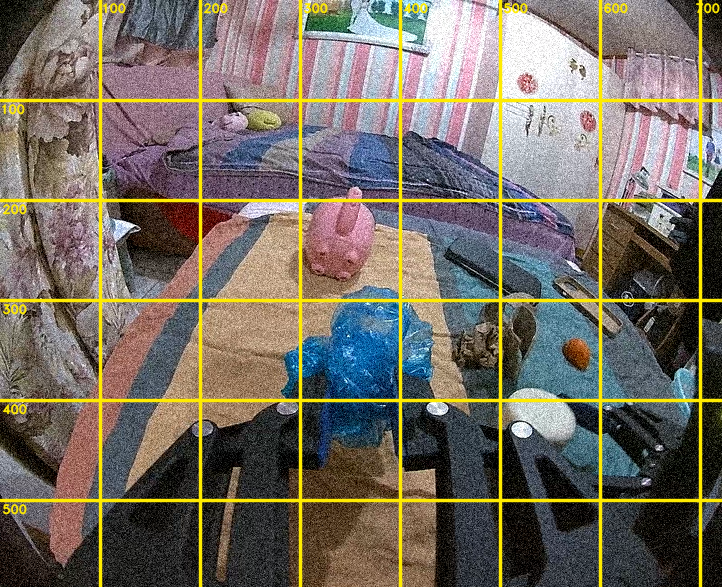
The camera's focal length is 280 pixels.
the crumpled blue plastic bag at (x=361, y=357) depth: 10.2cm.
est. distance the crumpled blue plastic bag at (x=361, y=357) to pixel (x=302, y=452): 4.5cm.
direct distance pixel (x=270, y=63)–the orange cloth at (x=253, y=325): 297.7cm.
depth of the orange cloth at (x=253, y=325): 21.7cm.
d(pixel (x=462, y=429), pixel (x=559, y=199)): 279.3cm.
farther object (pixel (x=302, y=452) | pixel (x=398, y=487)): Pixel (x=398, y=487).
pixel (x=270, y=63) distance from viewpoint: 199.6cm.
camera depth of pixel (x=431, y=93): 214.8cm.
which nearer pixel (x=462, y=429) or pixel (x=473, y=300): Pixel (x=462, y=429).
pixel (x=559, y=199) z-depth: 201.6cm.
